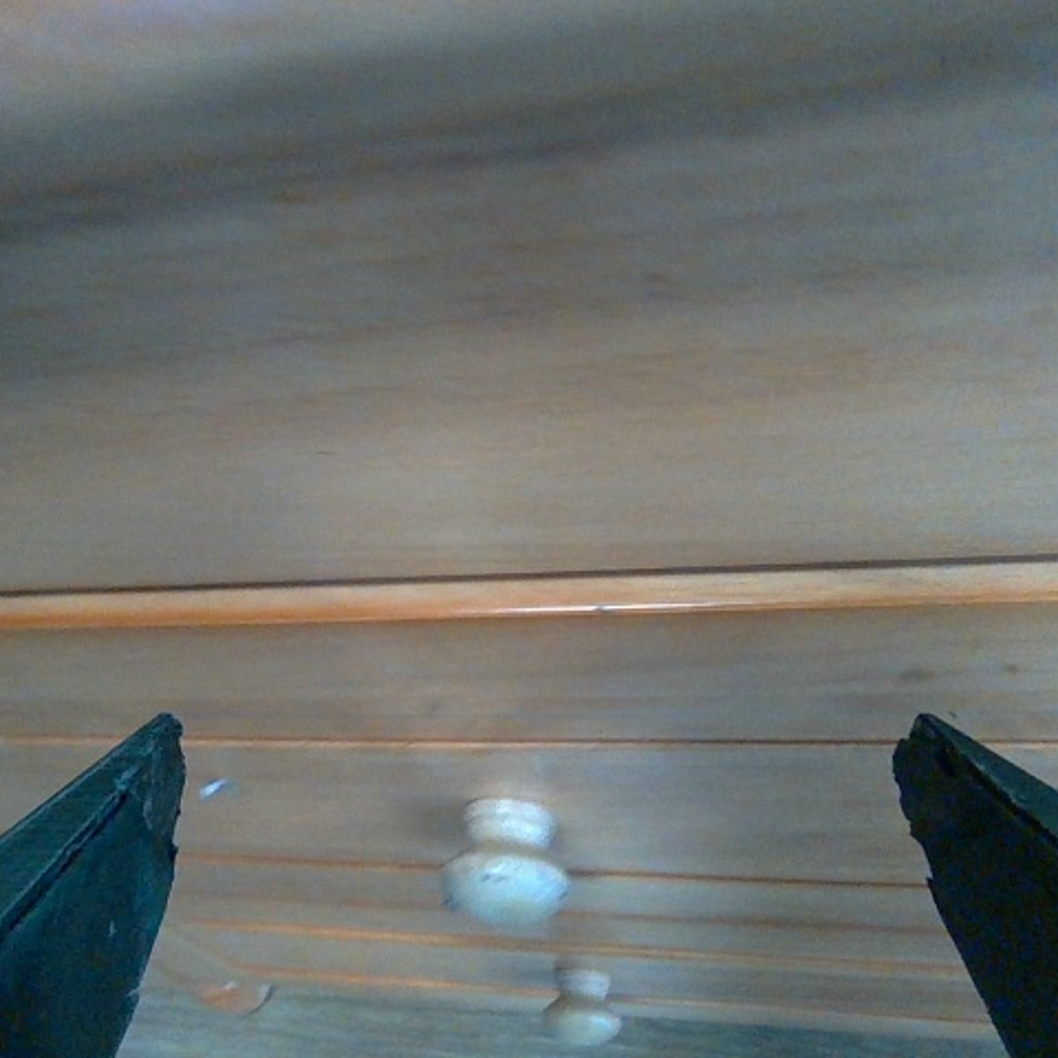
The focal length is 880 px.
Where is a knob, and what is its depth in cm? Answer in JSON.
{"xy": [503, 880], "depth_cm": 15.9}
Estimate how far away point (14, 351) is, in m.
0.091
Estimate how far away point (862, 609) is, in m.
0.108
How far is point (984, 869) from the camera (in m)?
0.085
